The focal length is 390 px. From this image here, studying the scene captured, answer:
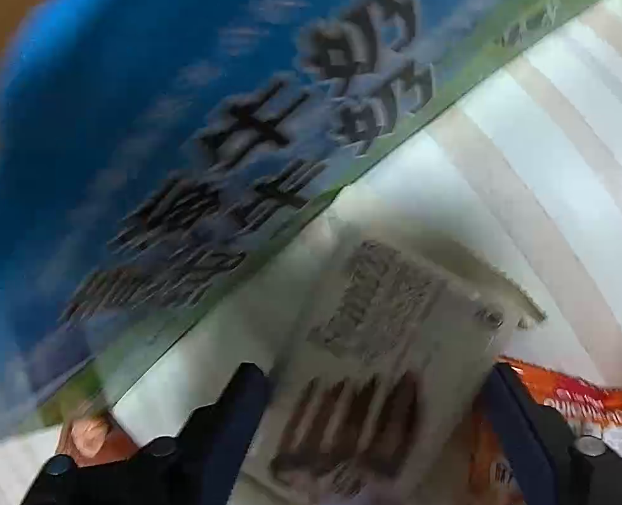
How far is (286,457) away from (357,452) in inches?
0.93

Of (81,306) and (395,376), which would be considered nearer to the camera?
(81,306)

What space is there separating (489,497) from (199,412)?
0.089 meters

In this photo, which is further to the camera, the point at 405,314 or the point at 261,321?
the point at 261,321

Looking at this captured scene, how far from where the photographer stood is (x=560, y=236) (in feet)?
0.335

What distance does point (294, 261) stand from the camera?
0.134m

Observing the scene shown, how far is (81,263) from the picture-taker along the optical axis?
0.067 metres

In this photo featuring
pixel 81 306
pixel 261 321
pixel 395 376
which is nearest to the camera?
pixel 81 306

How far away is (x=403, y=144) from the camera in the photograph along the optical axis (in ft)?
0.402

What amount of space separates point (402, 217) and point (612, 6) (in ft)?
0.404

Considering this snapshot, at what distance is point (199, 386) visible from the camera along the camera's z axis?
0.147m

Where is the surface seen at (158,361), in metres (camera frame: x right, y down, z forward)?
(-0.066, 0.045, 0.152)

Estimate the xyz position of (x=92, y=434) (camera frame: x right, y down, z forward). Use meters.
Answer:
(-0.115, 0.089, 0.159)

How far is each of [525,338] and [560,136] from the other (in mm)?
67

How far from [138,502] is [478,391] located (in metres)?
0.091

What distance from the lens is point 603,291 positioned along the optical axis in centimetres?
9.6

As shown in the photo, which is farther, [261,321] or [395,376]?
[261,321]

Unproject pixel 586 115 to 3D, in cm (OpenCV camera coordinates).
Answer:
(8.8, -4.7, 9.9)

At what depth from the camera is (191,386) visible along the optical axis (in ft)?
0.486

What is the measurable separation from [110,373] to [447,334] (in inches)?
4.64

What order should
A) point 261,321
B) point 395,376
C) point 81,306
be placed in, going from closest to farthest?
point 81,306, point 395,376, point 261,321

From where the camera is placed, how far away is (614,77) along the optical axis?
0.307 feet

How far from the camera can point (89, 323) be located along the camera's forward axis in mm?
88
